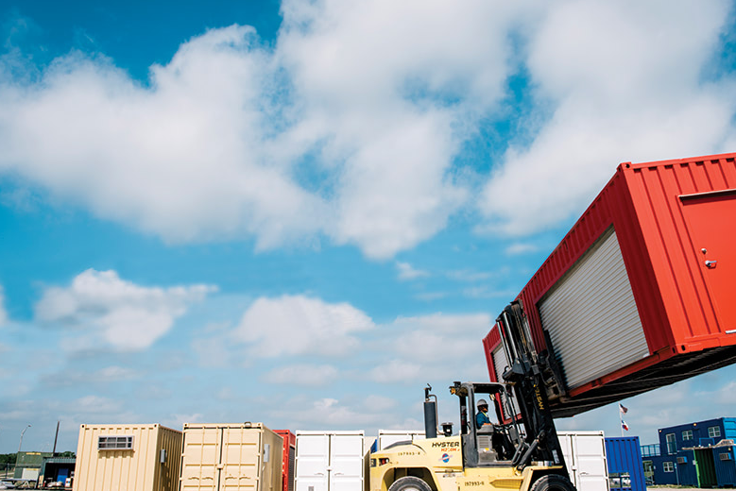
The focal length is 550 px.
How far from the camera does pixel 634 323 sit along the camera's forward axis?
8.56 meters

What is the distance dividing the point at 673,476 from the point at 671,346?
37860 millimetres

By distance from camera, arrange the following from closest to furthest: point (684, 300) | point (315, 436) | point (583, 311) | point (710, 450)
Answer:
point (684, 300) < point (583, 311) < point (315, 436) < point (710, 450)

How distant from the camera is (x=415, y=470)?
1175 centimetres

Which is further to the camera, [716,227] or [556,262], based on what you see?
[556,262]

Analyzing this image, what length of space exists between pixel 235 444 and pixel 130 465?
3099 millimetres

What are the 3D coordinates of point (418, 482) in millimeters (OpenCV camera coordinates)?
(1054, 4985, 11515)

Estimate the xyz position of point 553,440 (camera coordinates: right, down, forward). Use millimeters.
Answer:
(3886, 4094, 11471)

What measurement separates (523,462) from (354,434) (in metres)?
9.11

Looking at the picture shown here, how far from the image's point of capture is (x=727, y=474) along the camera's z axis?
1267 inches

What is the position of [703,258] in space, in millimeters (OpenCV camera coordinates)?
(4857, 187, 7925)

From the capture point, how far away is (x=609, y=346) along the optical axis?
30.8 ft

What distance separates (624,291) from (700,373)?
2.59 metres

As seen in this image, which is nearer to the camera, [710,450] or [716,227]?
[716,227]

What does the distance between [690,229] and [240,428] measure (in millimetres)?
13419

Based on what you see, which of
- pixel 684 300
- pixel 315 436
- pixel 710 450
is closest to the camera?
pixel 684 300

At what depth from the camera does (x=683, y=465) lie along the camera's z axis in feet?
120

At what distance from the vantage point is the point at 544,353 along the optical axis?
39.2ft

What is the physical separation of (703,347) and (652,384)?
3603 millimetres

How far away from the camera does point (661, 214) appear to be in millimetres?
8067

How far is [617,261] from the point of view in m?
8.79

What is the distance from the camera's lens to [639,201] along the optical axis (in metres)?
8.05

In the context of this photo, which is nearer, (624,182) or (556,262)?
(624,182)
